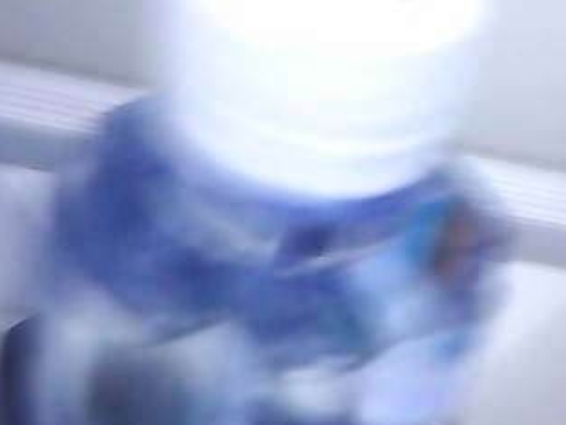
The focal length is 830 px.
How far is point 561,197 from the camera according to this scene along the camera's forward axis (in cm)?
30.6

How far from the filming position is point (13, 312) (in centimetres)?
32.5

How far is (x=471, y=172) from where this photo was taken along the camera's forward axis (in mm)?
307

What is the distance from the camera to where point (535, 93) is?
29.9cm

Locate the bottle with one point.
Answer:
[265,373]

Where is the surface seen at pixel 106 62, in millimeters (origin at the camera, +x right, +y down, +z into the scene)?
(-63, -54, 307)

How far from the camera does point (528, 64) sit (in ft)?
0.960

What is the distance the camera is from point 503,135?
12.21 inches

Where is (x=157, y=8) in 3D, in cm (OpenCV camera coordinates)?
(-4.3, -7.0, 29.3)

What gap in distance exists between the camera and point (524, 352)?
1.050ft

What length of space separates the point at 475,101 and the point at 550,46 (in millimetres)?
32

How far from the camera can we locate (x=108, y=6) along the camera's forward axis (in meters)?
0.295
